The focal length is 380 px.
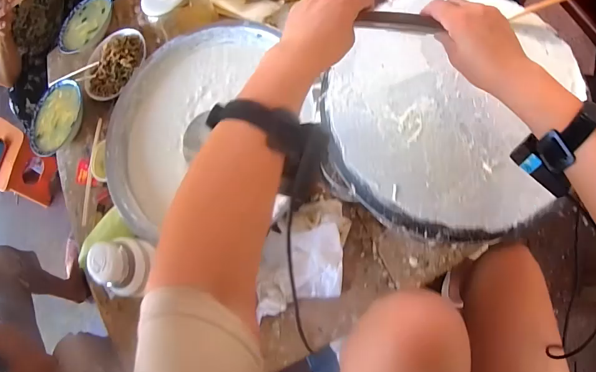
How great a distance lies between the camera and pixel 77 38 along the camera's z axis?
0.78m

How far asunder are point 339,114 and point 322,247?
0.631 feet

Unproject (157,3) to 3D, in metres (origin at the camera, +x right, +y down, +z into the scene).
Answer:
(-0.264, -0.311, 0.595)

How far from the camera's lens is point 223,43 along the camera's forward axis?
63.4cm

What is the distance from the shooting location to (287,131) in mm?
306

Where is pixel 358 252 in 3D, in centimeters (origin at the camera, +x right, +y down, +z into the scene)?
(9.1, 10.3, 58.2)

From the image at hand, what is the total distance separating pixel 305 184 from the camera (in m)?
0.36

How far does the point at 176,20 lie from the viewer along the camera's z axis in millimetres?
629

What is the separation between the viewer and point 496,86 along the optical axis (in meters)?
0.31

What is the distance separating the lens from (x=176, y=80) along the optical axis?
64.5 centimetres

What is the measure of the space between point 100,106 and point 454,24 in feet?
2.48

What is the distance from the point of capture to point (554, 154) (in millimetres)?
279

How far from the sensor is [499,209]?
40.8 cm

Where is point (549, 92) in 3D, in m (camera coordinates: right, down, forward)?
(0.223, -0.084, 0.283)
